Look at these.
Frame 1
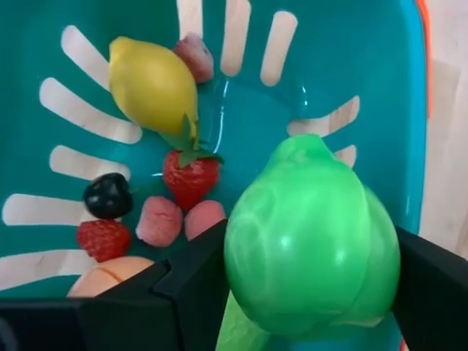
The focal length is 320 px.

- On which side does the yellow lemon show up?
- left
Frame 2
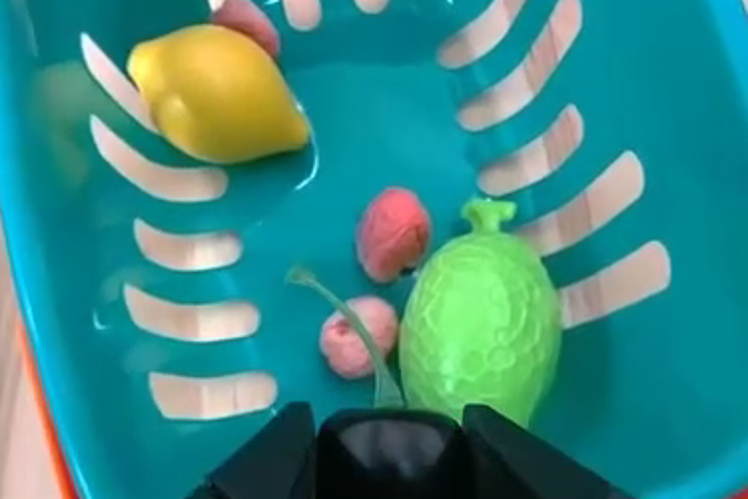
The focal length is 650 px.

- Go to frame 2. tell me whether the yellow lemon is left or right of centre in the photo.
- left
